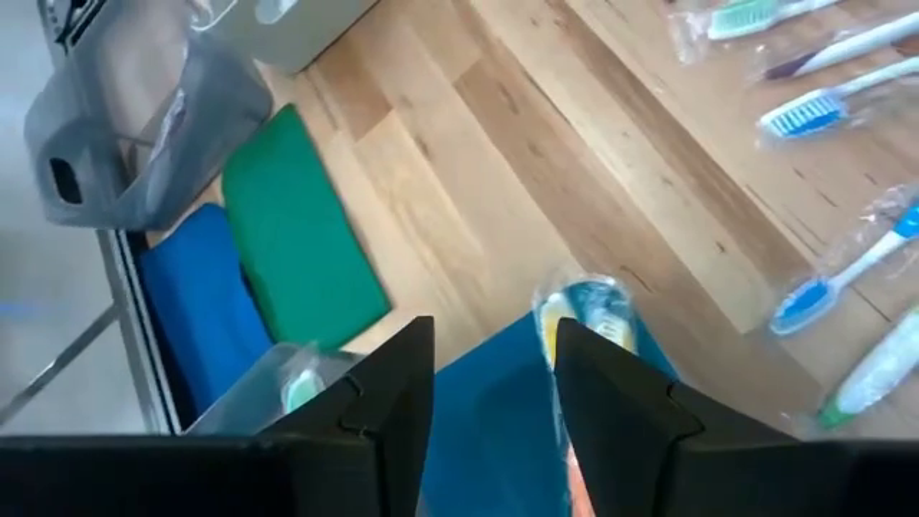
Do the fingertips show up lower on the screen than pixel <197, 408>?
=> No.
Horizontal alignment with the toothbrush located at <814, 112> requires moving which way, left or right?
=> The toothbrush located at <814, 112>? right.
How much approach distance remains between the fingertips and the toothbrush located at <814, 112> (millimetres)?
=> 138 mm or so.
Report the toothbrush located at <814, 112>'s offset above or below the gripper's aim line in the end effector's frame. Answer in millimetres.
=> It's 48 mm up.
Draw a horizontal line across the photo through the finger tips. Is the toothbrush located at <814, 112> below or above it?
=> The toothbrush located at <814, 112> appears above the finger tips in the photo.
